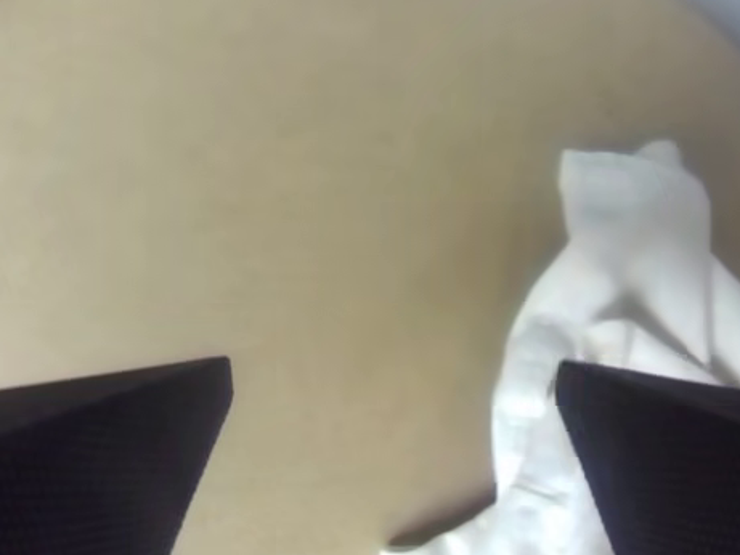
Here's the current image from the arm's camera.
Q1. Estimate how far from the lens the spot at pixel 321,175 is. (Unit: inches) Digits only.
A1. 7.5

Q2. Along the viewing direction, how far away is the spot at pixel 339,137 in inches? Digits only.
A2. 7.7

Q3. Looking at this photo, is the spot at pixel 63,372 or the spot at pixel 480,121 farther from where the picture was taken?
A3. spot at pixel 480,121

